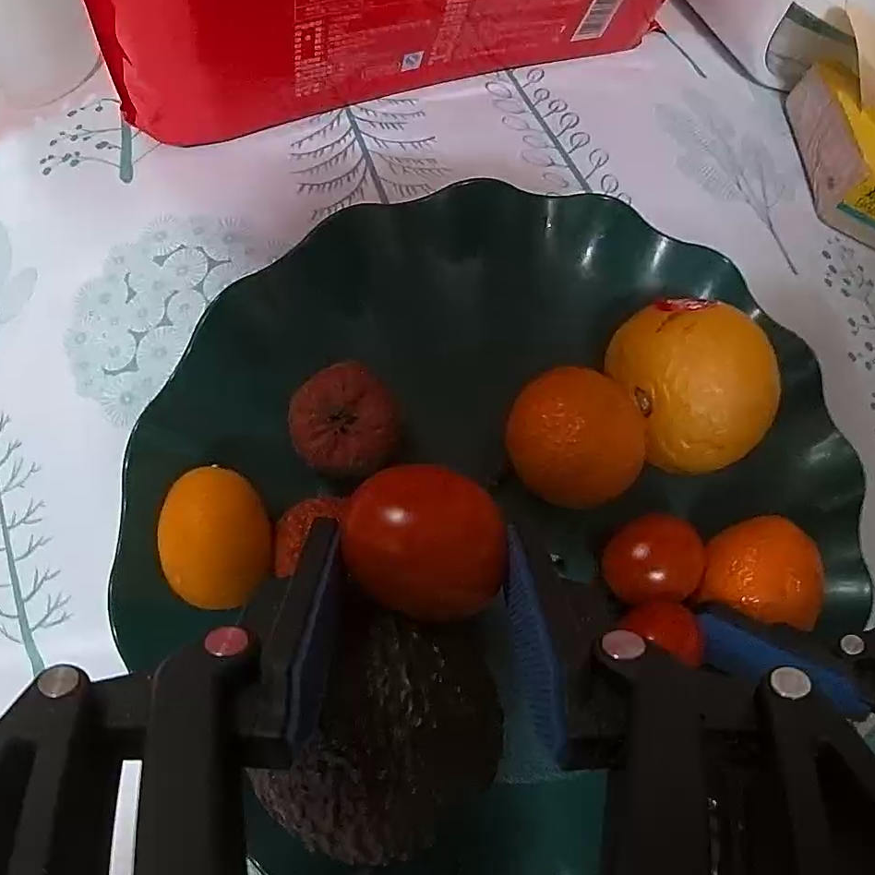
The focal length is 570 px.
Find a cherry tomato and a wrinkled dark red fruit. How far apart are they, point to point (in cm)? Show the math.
Cherry tomato: pixel (425, 540), depth ~ 10.8 cm
Wrinkled dark red fruit: pixel (341, 415), depth ~ 14.6 cm
Difference across the image ~ 3.1 cm
Depth difference = 14.6 - 10.8 = 3.8 cm
Total distance = sqrt(difference across the image**2 + depth difference**2) = sqrt(3.1**2 + 3.8**2) = 4.9 cm
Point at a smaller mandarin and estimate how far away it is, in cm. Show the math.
Pixel: (575, 436)
Edge pixels: (541, 497), (611, 379)
Span in pixels = sqrt((611 - 541)**2 + (497 - 379)**2) = 137 px
Physical span ~ 3.6 cm
Distance = focal length * physical span / span in pixels = 570 * 3.6 / 137 = 15.0 cm
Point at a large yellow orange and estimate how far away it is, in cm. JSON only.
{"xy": [696, 390], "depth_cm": 14.1}
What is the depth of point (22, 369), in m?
0.172
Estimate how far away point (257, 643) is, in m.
0.079
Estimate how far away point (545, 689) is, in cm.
7.6
